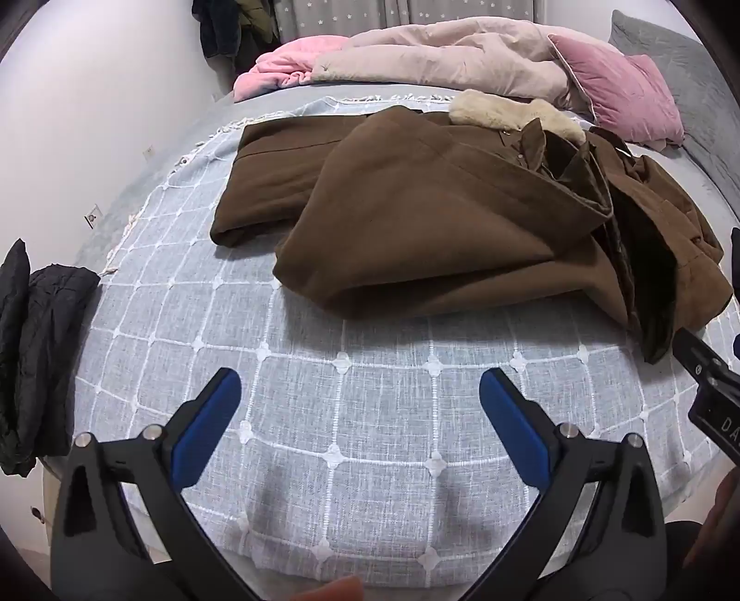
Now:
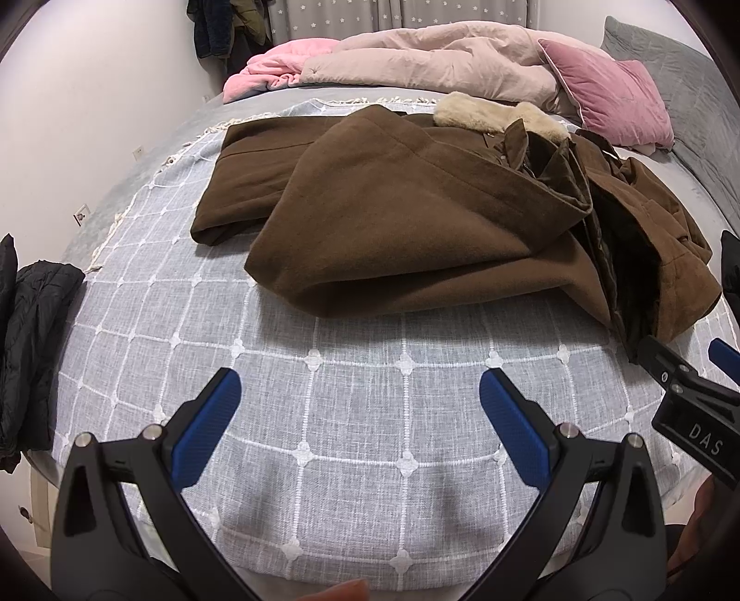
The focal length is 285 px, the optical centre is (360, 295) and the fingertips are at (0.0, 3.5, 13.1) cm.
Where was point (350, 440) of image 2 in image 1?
[380, 442]
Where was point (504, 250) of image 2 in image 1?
[528, 253]
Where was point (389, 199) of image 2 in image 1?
[417, 202]
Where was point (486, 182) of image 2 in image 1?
[511, 185]
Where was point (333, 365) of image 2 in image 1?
[362, 367]
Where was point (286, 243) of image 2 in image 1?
[316, 247]
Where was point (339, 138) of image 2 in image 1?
[364, 140]
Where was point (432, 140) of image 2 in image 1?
[456, 142]
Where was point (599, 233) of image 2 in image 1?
[618, 235]
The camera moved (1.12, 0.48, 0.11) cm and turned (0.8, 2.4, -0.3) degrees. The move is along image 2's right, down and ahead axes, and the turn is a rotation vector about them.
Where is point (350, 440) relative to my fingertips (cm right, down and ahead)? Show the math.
In image 1: (380, 442)
Lens distortion: too large to triangulate
Depth by eye ≈ 15.4 cm
Right of the camera ≈ -0.6 cm
Down from the camera ≈ 8.6 cm
Offset = (right, down, depth) - fingertips = (-0.6, 8.6, 15.4) - (0.0, 3.5, 13.1) = (-0.6, 5.1, 2.3) cm
Would closing now pinch that exact spot? no
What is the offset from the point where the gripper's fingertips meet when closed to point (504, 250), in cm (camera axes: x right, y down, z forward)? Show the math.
In image 1: (528, 253)
Lens distortion: too large to triangulate
Depth by eye ≈ 17.5 cm
Right of the camera ≈ 9.8 cm
Down from the camera ≈ -3.1 cm
Offset = (right, down, depth) - fingertips = (9.8, -3.1, 17.5) - (0.0, 3.5, 13.1) = (9.8, -6.6, 4.4) cm
Would closing now pinch that exact spot? no
